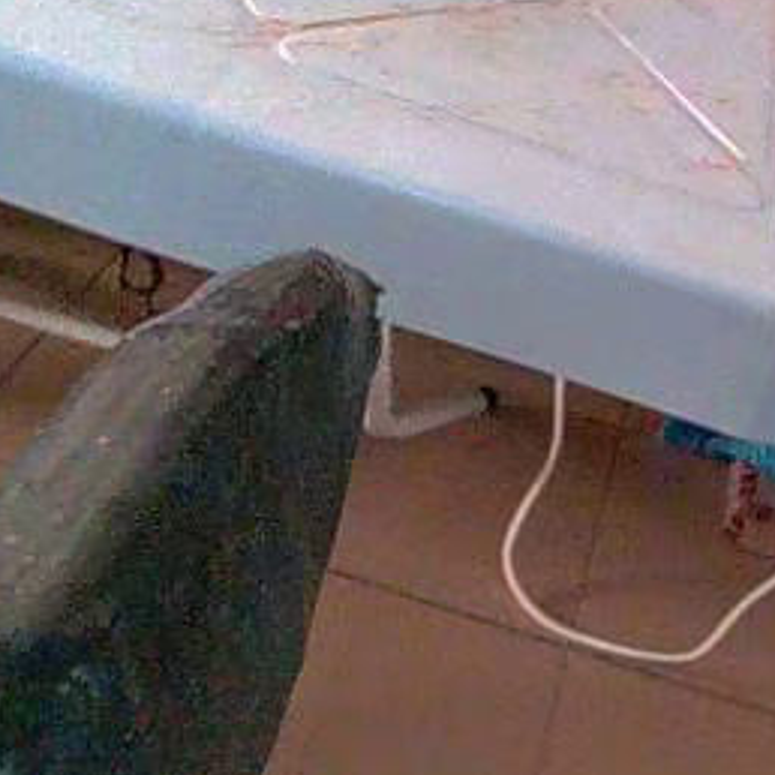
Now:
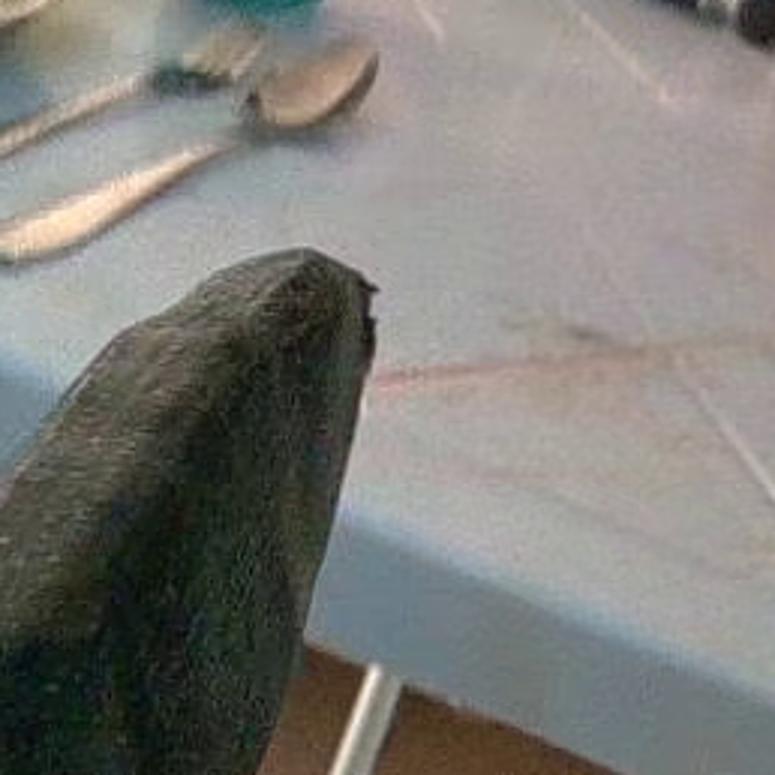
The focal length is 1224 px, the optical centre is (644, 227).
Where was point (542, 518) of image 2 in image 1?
[483, 147]
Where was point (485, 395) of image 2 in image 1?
[406, 40]
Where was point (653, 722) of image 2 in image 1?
[612, 328]
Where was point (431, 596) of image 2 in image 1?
[381, 225]
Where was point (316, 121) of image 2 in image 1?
out of view
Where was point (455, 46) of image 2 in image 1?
out of view
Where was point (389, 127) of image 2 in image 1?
out of view
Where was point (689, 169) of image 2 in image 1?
out of view
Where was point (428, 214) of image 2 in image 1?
out of view
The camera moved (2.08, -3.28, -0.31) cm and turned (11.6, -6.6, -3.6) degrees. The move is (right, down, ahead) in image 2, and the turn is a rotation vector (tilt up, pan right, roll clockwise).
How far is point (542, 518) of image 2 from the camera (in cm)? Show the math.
In image 1: (483, 147)
Lens distortion: small
Corrected for the turn = (483, 147) rotated by (-11.6, 6.6, 3.6) degrees = (622, 390)
Shift in y = 390 - 518 = -128 px
Pixels from centre = 390 - 227 = 163 px
Depth = (focal length * move down - pixels from centre * move ahead) / shift = (1224 * (-3.28) - 163 * (-0.31)) / (-128) = (-4014.72 - (-50.53)) / (-128) = -3964.19 / (-128) = 31.0 cm
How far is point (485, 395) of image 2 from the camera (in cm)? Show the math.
In image 1: (406, 40)
Lens distortion: small
Corrected for the turn = (406, 40) rotated by (-11.6, 6.6, 3.6) degrees = (556, 281)
Shift in y = 281 - 395 = -114 px
Pixels from centre = 281 - 227 = 54 px
Depth = (focal length * move down - pixels from centre * move ahead) / shift = (1224 * (-3.28) - 54 * (-0.31)) / (-114) = (-4014.72 - (-16.74)) / (-114) = -3997.98 / (-114) = 35.1 cm
